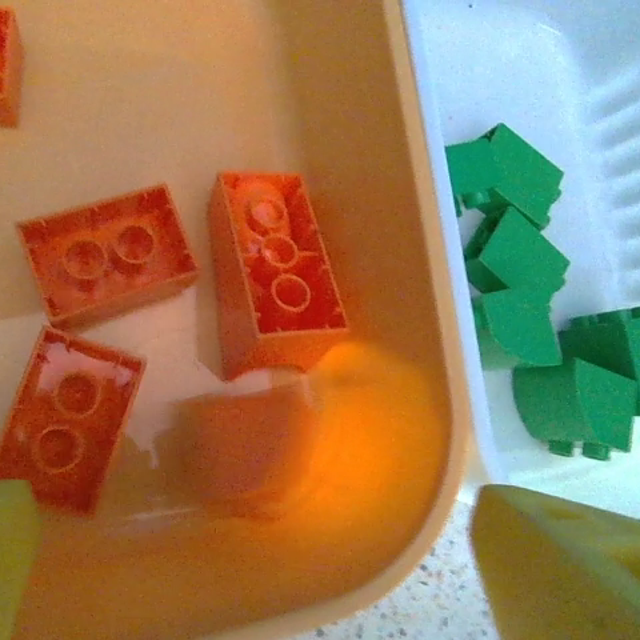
Vertical direction only, in the image: which way is the orange tray @ x=426, y=320 from the blurred orange brick @ x=246, y=447, up or down?
Answer: Up
To reach the blurred orange brick @ x=246, y=447, does the orange tray @ x=426, y=320 need to go left or right, judging by the image?
Answer: Left
Would advancing the gripper 20 cm along its pointing direction leave the fingertips short of the point level with the orange tray @ x=426, y=320? Reply YES or NO.
Answer: NO
